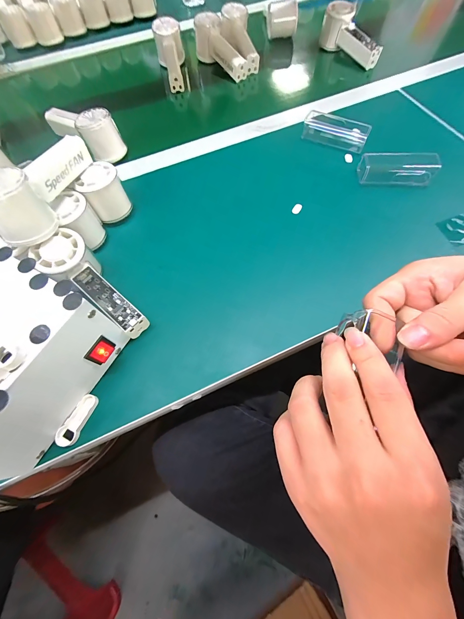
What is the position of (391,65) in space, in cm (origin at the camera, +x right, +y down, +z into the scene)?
(66.5, -101.6, 109.0)

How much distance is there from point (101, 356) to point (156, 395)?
68 millimetres

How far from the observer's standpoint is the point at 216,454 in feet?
1.081

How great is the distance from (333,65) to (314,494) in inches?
31.81

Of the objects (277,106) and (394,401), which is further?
(277,106)

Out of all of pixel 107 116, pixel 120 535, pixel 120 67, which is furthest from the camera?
pixel 120 535

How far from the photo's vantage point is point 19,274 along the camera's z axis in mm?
222

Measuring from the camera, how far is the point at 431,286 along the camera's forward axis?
0.179m

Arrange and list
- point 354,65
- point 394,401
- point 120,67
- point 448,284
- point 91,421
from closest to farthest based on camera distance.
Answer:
point 394,401 → point 448,284 → point 91,421 → point 354,65 → point 120,67

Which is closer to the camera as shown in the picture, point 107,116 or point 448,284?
point 448,284

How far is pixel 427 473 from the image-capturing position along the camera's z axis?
0.114m

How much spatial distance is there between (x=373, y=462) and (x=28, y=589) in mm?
1258

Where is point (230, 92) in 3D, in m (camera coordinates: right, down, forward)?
(-0.004, -0.477, 0.573)

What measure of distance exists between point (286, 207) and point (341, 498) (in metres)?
0.425

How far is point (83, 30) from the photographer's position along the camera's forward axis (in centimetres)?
65.5

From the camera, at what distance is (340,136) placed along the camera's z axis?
0.425 m

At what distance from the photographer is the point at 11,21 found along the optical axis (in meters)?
0.607

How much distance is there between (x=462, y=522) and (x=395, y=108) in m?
0.607

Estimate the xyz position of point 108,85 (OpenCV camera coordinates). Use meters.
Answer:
(-0.366, -0.665, 0.776)

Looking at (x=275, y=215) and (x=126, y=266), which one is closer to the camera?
(x=126, y=266)

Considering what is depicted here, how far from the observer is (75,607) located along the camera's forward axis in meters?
0.687

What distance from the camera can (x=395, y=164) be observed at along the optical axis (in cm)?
37.6

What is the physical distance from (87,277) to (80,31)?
2.580 ft
